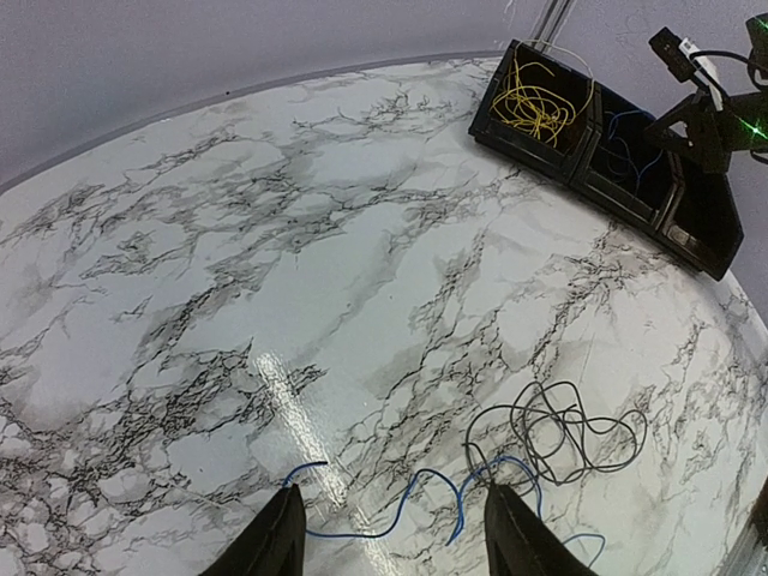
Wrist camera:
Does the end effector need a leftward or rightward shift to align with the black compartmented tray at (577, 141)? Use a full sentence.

In the photo, the black compartmented tray at (577, 141) is found to the right of the gripper.

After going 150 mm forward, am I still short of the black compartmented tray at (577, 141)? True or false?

true

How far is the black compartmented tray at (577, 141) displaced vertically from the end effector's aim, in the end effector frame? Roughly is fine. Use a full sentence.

To line the gripper up with the black compartmented tray at (577, 141) in its own frame, it must move 79 mm up.

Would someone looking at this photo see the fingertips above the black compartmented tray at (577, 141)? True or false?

False.

